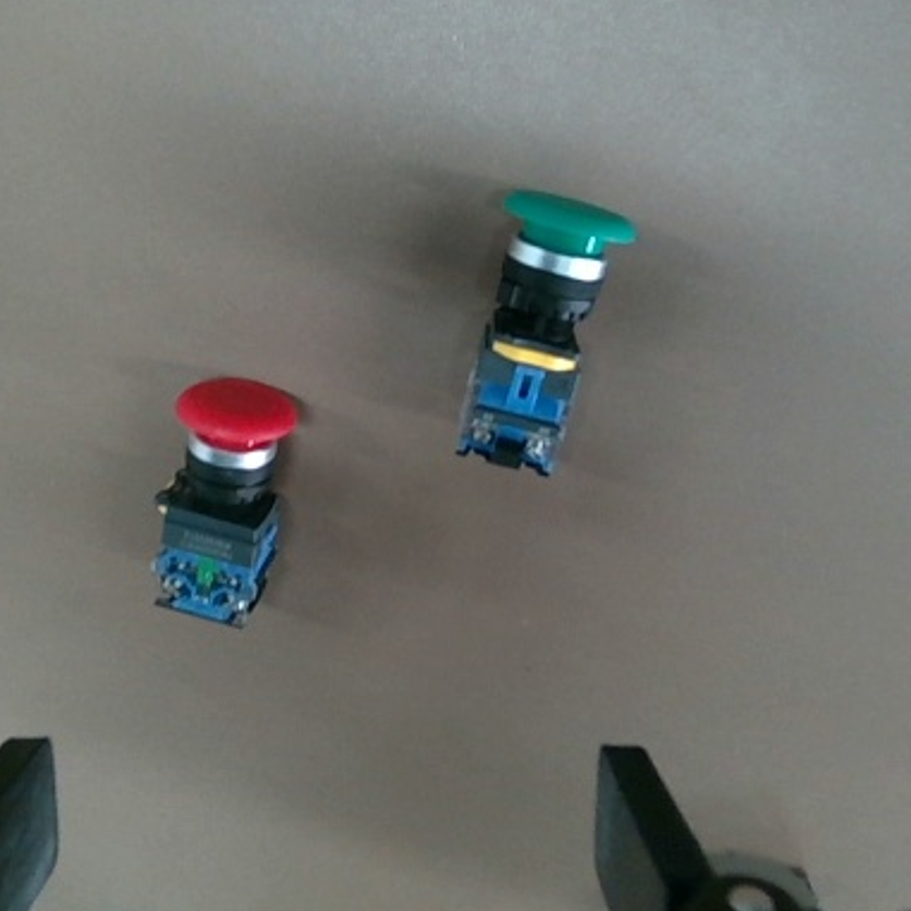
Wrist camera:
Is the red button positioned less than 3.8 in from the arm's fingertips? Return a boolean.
False
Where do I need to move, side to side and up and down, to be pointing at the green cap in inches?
Right 2.3 in and up 4.1 in.
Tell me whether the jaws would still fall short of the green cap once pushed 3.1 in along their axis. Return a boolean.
True
